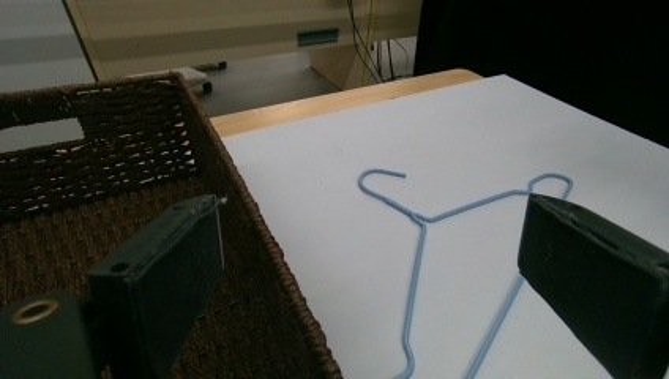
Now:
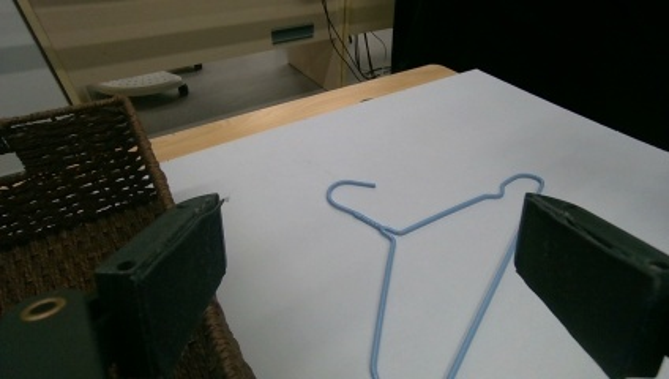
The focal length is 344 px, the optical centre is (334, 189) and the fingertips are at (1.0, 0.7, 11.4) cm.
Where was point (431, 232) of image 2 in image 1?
[461, 222]
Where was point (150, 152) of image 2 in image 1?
[207, 125]
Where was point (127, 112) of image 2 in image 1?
[180, 86]
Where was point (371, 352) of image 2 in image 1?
[403, 328]
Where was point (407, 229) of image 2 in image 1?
[438, 217]
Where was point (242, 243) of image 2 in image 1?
[281, 221]
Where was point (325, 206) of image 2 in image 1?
[357, 191]
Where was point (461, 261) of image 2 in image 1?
[490, 250]
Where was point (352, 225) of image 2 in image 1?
[384, 210]
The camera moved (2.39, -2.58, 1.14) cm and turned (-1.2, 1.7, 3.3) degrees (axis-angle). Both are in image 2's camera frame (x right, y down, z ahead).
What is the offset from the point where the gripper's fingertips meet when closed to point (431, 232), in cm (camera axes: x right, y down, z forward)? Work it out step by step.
Same point in image 1: (461, 222)
Lens distortion: small
Corrected for the turn = (461, 222) rotated by (1.2, -1.7, -3.3) degrees = (451, 207)
Parallax in y = 207 - 232 = -25 px
Pixels from centre = 207 - 189 = 18 px
Depth = (focal length * move down - pixels from centre * move ahead) / parallax = (344 * (-2.58) - 18 * 1.14) / (-25) = (-887.52 - 20.52) / (-25) = -908.04 / (-25) = 36.3 cm
Right of the camera = (x - centre x) * depth / focal length = (431 - 334) * 36.3 / 344 = 10.2 cm
Down from the camera = (y - centre y) * depth / focal length = (232 - 189) * 36.3 / 344 = 4.5 cm
Offset = (right, down, depth) - fingertips = (10.2, 4.5, 36.3) - (1.0, 0.7, 11.4) = (9.2, 3.8, 24.9) cm
Would closing now pinch that exact spot? no
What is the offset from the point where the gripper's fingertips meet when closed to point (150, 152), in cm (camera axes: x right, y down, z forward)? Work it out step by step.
Same point in image 1: (207, 125)
Lens distortion: small
Corrected for the turn = (207, 125) rotated by (1.2, -1.7, -3.3) degrees = (191, 125)
Parallax in x = 191 - 150 = 41 px
Pixels from centre = 191 - 334 = -143 px
Depth = (focal length * move right - pixels from centre * move ahead) / parallax = (344 * 2.39 - (-143) * 1.14) / 41 = (822.16 - (-163.02)) / 41 = 985.18 / 41 = 24.0 cm
Right of the camera ~ -13.0 cm
Down from the camera ~ -2.6 cm
Offset = (right, down, depth) - fingertips = (-13.0, -2.6, 24.0) - (1.0, 0.7, 11.4) = (-14.0, -3.3, 12.6) cm
Would closing now pinch that exact spot? no
